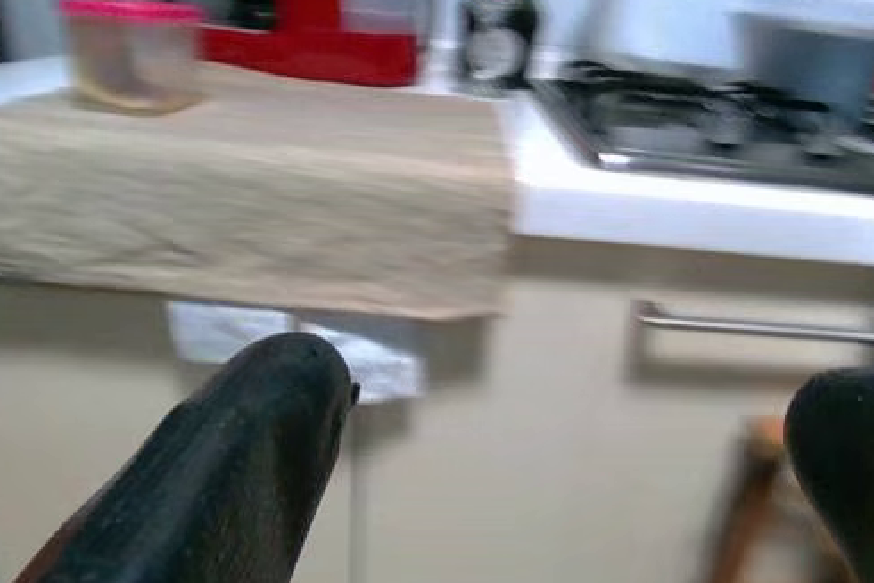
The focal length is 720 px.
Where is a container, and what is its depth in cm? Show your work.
Pixel: (132, 45)
Opposite edges: (72, 55), (197, 55)
Size in the image = 197 - 72 = 125 px
Actual size ≈ 7.9 cm
Depth = focal length · actual size / size in the image = 720 · 7.9 / 125 = 45.5 cm
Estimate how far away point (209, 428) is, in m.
0.070
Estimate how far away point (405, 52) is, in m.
0.755
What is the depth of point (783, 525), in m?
0.560
